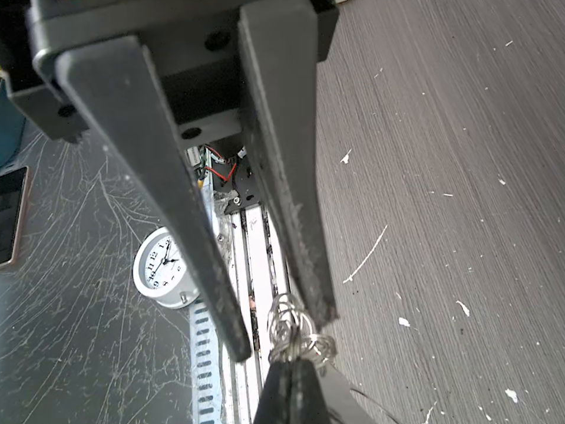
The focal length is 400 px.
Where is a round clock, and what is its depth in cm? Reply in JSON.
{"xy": [161, 275], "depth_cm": 47.1}
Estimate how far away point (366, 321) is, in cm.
41.8
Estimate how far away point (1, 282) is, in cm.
59.9
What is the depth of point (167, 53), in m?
0.110
